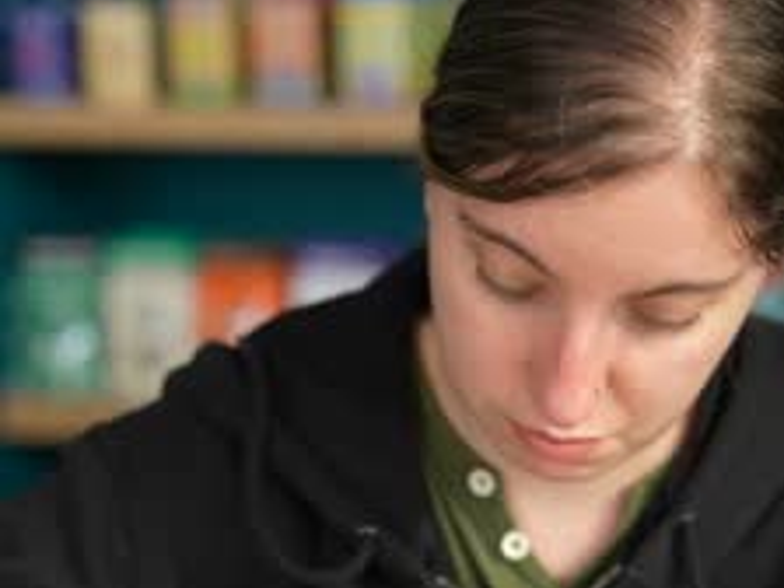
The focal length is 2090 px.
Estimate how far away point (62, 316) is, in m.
3.180
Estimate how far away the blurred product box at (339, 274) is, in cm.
308.0
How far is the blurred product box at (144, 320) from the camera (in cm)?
313.5
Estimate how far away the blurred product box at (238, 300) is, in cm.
310.2
